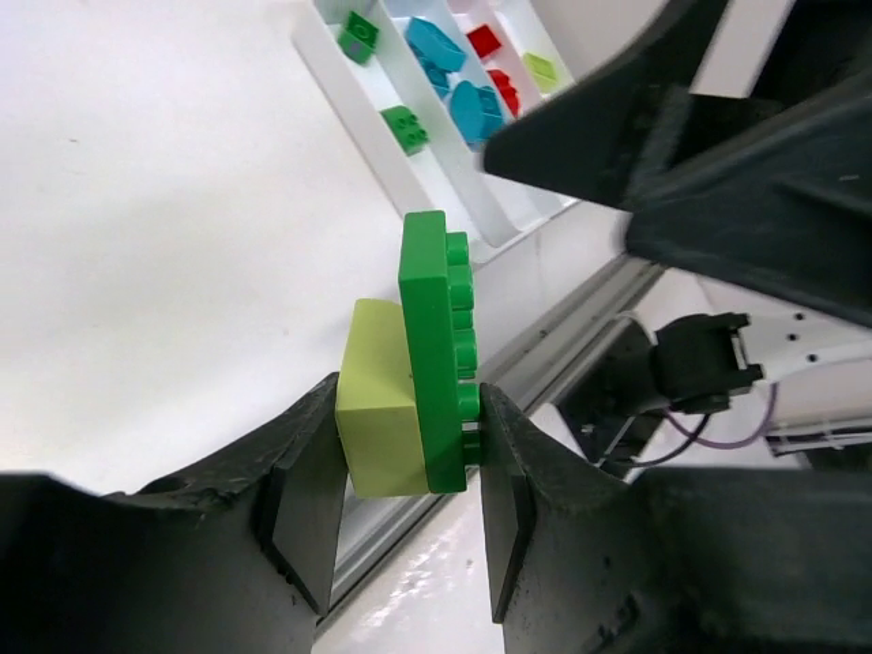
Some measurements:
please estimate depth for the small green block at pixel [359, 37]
Approx. 48.3 cm.
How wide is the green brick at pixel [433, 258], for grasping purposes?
Approx. 1.5 cm.
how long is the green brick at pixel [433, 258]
Approx. 6.8 cm.
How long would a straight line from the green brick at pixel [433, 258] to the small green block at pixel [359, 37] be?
Approx. 46.0 cm.
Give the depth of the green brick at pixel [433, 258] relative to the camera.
Approx. 10.6 cm.
